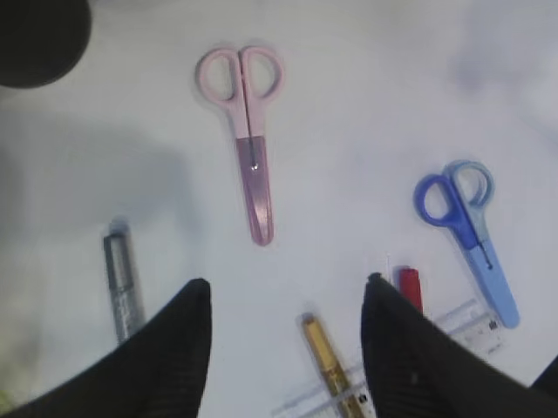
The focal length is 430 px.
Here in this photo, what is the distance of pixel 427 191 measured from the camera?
29.2 centimetres

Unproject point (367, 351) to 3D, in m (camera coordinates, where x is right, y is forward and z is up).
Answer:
(0.023, 0.112, -0.041)

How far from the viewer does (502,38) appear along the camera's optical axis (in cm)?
29.2

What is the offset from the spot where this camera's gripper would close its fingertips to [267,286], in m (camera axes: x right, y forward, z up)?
(-0.010, 0.162, -0.029)

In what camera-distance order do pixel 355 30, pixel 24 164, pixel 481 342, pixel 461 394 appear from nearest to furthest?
pixel 461 394
pixel 24 164
pixel 355 30
pixel 481 342

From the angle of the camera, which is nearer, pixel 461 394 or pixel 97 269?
pixel 461 394

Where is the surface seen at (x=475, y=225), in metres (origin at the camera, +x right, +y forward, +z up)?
(0.133, 0.294, -0.021)

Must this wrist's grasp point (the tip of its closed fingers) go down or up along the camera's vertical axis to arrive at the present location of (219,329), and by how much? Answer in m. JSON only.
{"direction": "down", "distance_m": 0.056}

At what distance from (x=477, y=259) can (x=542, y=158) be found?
0.279 feet

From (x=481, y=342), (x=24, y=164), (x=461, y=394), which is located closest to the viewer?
(x=461, y=394)

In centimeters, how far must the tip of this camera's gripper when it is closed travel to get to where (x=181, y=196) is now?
16.7

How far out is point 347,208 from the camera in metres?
0.286

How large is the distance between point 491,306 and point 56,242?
0.292 metres

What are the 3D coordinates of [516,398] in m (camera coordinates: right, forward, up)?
(0.036, 0.065, -0.031)

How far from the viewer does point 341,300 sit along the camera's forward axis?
290 millimetres

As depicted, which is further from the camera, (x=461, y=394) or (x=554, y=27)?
(x=554, y=27)

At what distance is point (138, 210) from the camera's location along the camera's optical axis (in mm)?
268

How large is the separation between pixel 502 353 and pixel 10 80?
363 mm

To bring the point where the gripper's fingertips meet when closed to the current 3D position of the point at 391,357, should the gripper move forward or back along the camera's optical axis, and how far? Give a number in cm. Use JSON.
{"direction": "back", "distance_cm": 2.8}

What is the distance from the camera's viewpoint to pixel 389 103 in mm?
285

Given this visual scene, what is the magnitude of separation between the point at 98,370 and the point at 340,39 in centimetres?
25.2

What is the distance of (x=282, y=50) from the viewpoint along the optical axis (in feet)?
0.898

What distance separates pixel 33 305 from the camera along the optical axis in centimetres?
26.4

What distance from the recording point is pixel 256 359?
0.285m

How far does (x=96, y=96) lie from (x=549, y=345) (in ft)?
1.170

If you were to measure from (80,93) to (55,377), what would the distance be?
6.91 inches

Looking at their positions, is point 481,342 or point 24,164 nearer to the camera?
point 24,164
